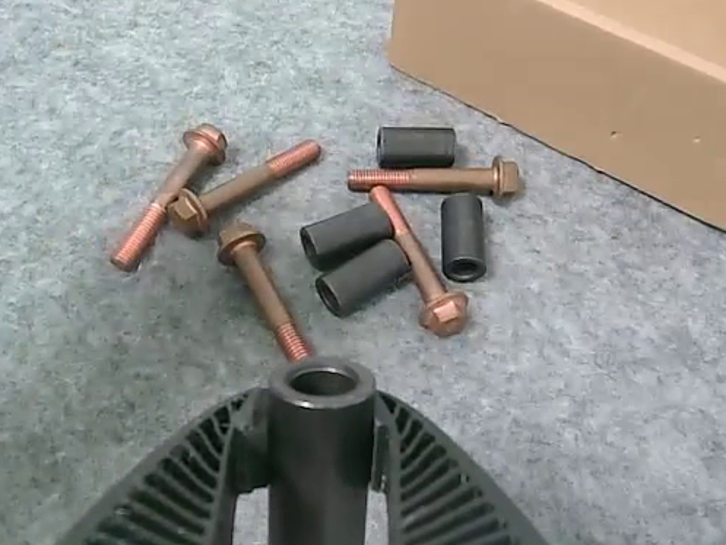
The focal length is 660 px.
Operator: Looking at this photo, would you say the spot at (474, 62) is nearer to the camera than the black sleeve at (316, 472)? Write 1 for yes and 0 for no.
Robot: 0
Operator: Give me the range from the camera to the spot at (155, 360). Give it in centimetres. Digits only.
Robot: 25
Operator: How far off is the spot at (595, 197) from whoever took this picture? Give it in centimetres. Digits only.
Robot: 31
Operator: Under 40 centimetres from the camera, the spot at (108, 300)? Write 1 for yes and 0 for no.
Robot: 1
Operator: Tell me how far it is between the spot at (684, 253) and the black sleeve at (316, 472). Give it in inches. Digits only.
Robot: 9
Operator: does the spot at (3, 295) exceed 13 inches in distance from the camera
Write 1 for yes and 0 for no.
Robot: 0
